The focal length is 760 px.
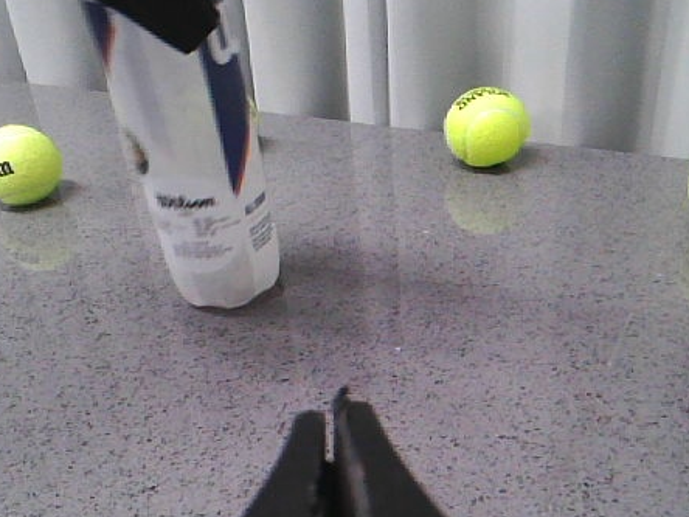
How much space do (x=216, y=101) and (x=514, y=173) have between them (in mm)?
316

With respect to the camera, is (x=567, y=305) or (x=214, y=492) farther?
(x=567, y=305)

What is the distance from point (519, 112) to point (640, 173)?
10.8cm

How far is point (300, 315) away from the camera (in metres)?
0.476

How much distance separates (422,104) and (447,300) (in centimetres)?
31.2

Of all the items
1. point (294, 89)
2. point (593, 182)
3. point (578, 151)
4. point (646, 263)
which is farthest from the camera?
point (294, 89)

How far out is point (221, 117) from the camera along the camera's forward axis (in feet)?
1.359

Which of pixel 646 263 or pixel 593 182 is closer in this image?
pixel 646 263

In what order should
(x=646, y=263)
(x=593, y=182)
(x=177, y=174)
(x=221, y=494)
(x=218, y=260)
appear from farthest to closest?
(x=593, y=182) → (x=646, y=263) → (x=218, y=260) → (x=177, y=174) → (x=221, y=494)

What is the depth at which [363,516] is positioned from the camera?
8.3cm

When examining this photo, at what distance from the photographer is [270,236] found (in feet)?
1.583

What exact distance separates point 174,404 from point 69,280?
17.4 centimetres

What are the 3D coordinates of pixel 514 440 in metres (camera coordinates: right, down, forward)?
(0.081, 0.087, 0.371)

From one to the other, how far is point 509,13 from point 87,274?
1.361 feet

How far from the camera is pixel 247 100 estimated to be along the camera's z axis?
43.1 centimetres

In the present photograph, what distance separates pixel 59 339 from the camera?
1.541 ft

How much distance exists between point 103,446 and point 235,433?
67 millimetres

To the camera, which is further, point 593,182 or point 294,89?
point 294,89

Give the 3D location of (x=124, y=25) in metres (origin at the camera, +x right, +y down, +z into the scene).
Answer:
(-0.108, -0.114, 0.373)

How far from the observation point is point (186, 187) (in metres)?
0.434

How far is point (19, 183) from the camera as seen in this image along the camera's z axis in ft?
2.042

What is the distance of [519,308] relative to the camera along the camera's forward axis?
1.538ft

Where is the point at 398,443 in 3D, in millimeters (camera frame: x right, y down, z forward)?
(26, 90, 374)
